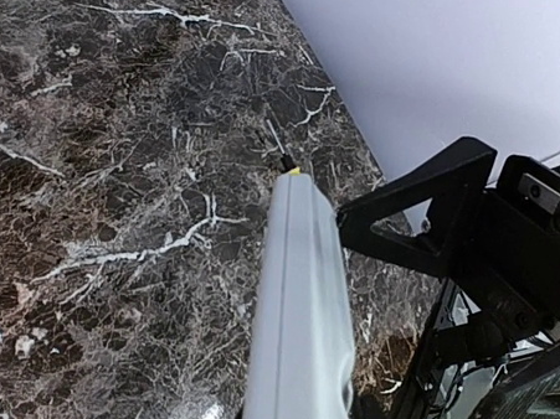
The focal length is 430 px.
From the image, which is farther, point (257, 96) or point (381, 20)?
point (381, 20)

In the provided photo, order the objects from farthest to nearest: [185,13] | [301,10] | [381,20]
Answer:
[301,10]
[381,20]
[185,13]

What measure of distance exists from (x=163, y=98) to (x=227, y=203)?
125 mm

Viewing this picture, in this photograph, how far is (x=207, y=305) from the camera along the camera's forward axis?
36.7 centimetres

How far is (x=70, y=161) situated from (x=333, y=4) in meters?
0.595

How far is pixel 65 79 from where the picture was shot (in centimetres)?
32.8

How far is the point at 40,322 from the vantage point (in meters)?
0.255

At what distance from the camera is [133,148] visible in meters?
0.363

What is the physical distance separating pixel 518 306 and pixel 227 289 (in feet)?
0.909

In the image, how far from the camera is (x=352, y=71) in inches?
29.57

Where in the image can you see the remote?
(301, 298)

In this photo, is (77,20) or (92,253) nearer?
(92,253)

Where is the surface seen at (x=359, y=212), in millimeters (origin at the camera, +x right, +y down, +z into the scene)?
(28, 1, 151)

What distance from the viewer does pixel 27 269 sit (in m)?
0.261

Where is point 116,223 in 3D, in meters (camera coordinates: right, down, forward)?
(-0.132, 0.012, 0.327)

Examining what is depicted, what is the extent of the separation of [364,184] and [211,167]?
307mm

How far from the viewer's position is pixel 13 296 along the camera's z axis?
0.246m

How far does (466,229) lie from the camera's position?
0.588 ft
